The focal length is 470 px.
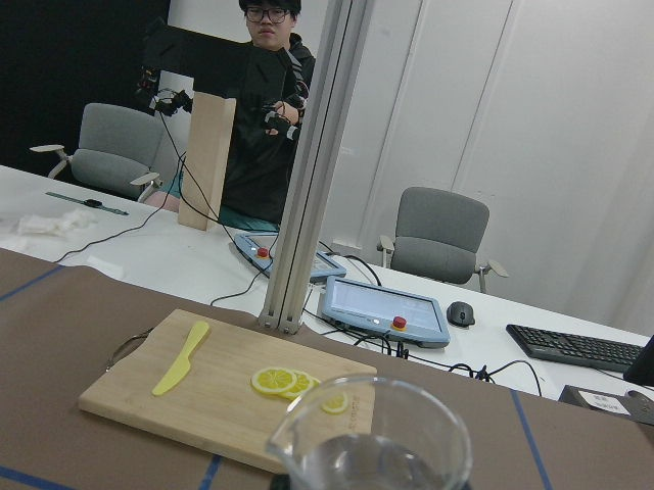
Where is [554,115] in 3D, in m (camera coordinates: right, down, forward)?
(1.166, -0.658, 2.434)

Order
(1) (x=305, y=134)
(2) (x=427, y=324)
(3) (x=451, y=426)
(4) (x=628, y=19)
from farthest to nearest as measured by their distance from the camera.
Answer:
(4) (x=628, y=19) → (2) (x=427, y=324) → (1) (x=305, y=134) → (3) (x=451, y=426)

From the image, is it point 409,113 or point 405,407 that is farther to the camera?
point 409,113

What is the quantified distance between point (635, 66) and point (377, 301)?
2.079 meters

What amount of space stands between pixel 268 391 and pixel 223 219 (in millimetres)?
1062

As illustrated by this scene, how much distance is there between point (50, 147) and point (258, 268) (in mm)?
1683

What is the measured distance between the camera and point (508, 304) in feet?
4.673

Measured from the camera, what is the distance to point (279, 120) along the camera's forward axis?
134.1cm

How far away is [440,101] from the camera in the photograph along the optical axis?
97.23 inches

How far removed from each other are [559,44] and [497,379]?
1.996 m

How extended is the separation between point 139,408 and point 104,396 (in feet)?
0.144

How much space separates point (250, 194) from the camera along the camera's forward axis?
65.20 inches

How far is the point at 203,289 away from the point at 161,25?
0.738 metres

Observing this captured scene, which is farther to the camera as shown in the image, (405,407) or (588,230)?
(588,230)

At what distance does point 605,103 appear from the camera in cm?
239.0

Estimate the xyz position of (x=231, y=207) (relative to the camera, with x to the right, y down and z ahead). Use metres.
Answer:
(-0.337, -0.124, 1.646)

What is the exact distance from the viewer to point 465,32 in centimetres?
235.2

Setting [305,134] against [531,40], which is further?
[531,40]

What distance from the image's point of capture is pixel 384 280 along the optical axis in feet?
4.512

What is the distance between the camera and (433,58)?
2407mm

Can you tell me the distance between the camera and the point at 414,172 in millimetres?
2601

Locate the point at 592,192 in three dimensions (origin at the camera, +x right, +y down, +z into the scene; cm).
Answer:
(141.4, -27.3, 252.9)

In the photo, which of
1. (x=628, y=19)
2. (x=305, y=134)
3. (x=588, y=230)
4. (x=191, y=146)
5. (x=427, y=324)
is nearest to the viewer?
(x=305, y=134)
